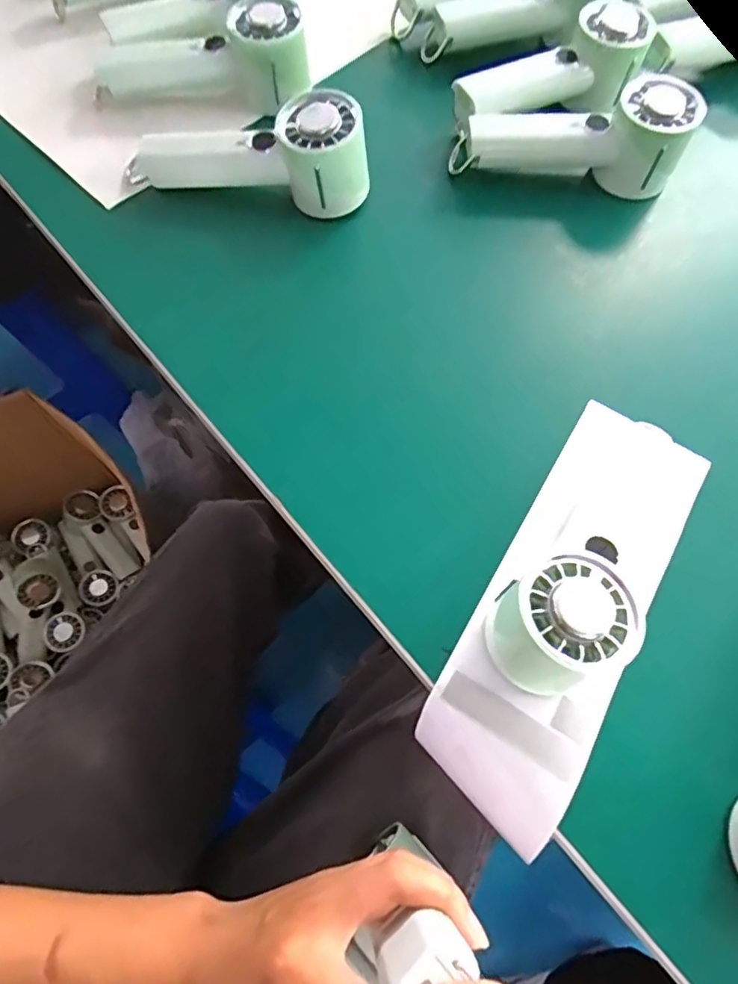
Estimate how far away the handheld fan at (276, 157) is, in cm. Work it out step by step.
Opposite edges: (136, 174), (366, 149)
Actual size ≈ 18.3 cm
Size in pixels = √((366 - 136)² + (174 - 149)²) = 231 px
Focal length ≈ 560 px
Distance from the camera = focal length · actual size / size in pixels = 560 · 18.3 / 231 = 44.4 cm
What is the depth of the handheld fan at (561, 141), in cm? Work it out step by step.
Opposite edges: (467, 117), (686, 148)
Actual size ≈ 18.5 cm
Size in pixels = √((686 - 467)² + (148 - 117)²) = 221 px
Distance from the camera = focal length · actual size / size in pixels = 560 · 18.5 / 221 = 46.9 cm
